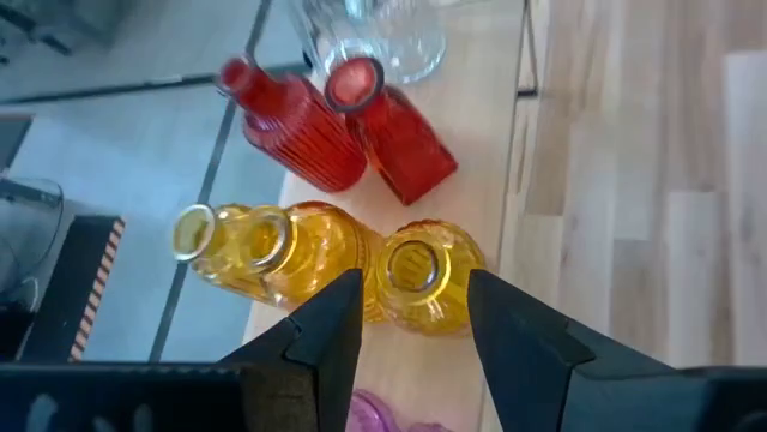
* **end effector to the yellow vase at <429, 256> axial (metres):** 0.070
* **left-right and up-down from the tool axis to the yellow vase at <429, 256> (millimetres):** right 10; down 23
